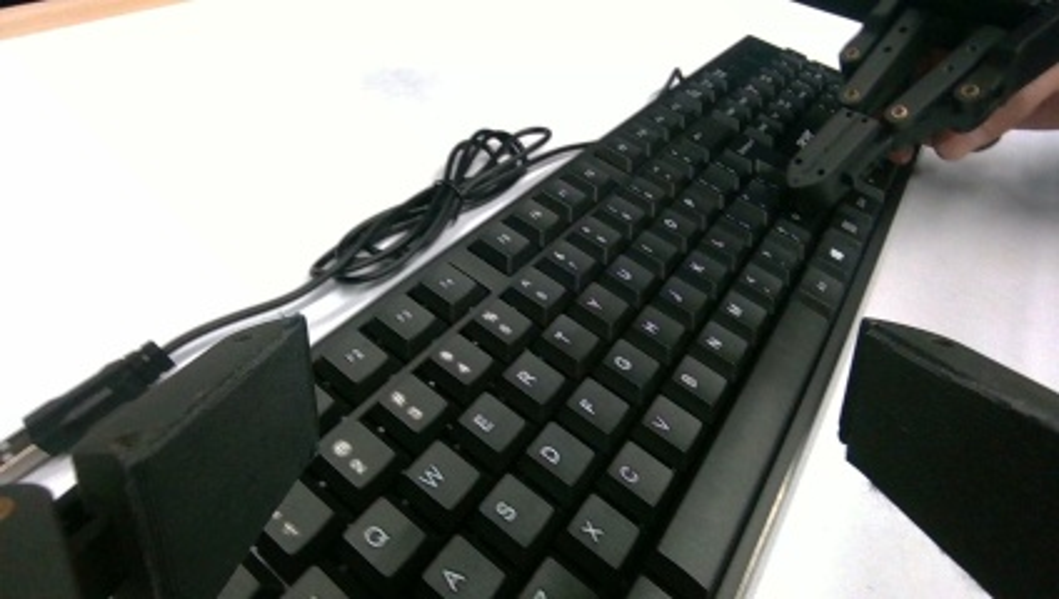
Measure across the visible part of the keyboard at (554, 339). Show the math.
Real size ≈ 13.4 cm
Opposite edges: (399, 282), (806, 434)
Size in pixels = √((806 - 399)² + (434 - 282)²) = 434 px
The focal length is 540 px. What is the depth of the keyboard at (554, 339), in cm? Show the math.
Depth = focal length · real size / size in pixels = 540 · 13.4 / 434 = 16.7 cm
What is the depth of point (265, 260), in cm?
19.7
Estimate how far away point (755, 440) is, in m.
0.15
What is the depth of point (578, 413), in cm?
14.9
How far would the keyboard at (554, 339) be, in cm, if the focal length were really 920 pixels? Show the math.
Depth = focal length · real size / size in pixels = 920 · 13.4 / 434 = 28.4 cm
